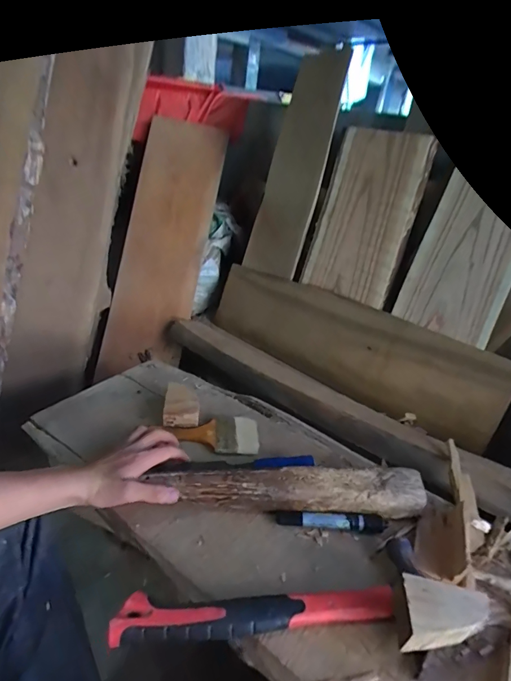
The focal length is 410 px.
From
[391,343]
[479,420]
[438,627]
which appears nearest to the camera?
[438,627]

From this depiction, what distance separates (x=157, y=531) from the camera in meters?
0.493

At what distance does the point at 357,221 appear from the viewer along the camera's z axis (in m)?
0.940

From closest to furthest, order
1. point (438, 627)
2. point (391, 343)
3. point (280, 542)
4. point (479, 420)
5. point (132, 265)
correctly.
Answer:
point (438, 627) < point (280, 542) < point (479, 420) < point (391, 343) < point (132, 265)

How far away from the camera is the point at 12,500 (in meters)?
0.391

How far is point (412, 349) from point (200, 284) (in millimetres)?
621

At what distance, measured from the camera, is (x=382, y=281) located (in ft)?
2.992

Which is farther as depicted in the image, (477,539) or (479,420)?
(479,420)

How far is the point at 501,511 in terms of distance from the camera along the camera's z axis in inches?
22.58

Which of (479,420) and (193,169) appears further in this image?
(193,169)

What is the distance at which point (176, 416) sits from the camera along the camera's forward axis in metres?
0.625

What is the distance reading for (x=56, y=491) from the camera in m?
0.434

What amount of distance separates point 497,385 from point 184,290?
778 mm

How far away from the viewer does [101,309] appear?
102.7cm

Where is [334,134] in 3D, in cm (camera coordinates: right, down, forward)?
(18.6, -48.8, 96.5)

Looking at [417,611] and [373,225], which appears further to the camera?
[373,225]

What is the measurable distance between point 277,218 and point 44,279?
0.565 m

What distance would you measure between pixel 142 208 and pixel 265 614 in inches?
40.52

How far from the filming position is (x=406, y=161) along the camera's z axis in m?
0.874

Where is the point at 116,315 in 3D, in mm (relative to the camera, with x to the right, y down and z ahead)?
(-365, -64, 1069)

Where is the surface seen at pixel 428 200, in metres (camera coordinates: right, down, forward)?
(0.363, -0.293, 0.855)

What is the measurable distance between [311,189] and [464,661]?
917 millimetres

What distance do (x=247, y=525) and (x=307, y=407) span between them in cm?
29.6
